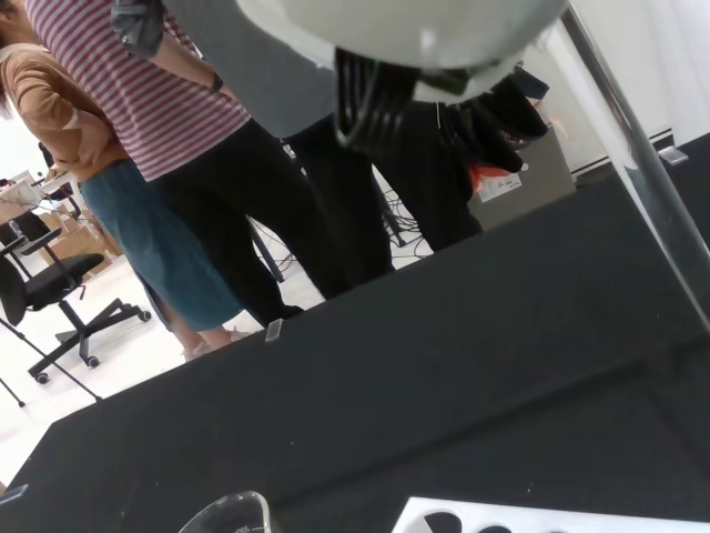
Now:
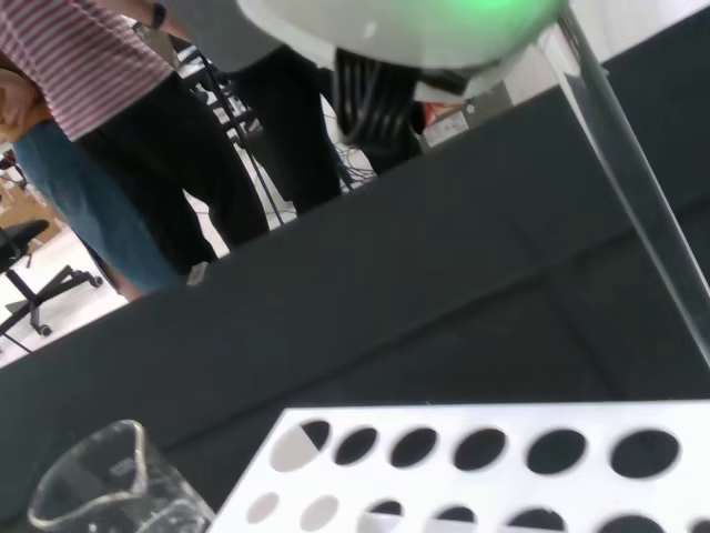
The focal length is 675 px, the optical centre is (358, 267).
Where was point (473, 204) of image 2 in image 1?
[558, 284]
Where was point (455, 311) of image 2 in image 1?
[548, 395]
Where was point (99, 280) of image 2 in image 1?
[148, 314]
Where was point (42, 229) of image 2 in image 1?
[97, 263]
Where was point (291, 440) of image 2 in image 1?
[414, 528]
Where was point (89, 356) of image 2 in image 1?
[170, 406]
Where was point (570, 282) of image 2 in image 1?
[669, 376]
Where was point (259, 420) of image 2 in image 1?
[351, 490]
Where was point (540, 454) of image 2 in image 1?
out of view
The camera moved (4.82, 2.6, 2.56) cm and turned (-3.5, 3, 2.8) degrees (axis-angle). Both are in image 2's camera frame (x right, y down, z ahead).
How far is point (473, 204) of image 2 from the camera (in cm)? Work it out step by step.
In image 1: (558, 284)
Lens distortion: small
Without the rotation = (558, 284) rotated by (3.5, -3, -2.8) degrees = (520, 234)
Parallax in x = 520 - 473 = 47 px
Pixels from centre = 520 - 358 = 162 px
Depth = (focal length × move right - pixels from centre × move ahead) / parallax = (675 × 4.82 - 162 × 2.56) / 47 = (3253.5 - 414.72) / 47 = 2838.78 / 47 = 60.4 cm
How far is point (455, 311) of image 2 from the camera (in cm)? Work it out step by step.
In image 1: (548, 395)
Lens distortion: small
Without the rotation = (548, 395) rotated by (3.5, -3, -2.8) degrees = (514, 343)
Parallax in x = 514 - 455 = 59 px
Pixels from centre = 514 - 358 = 156 px
Depth = (focal length × move right - pixels from centre × move ahead) / parallax = (675 × 4.82 - 156 × 2.56) / 59 = (3253.5 - 399.36) / 59 = 2854.14 / 59 = 48.4 cm
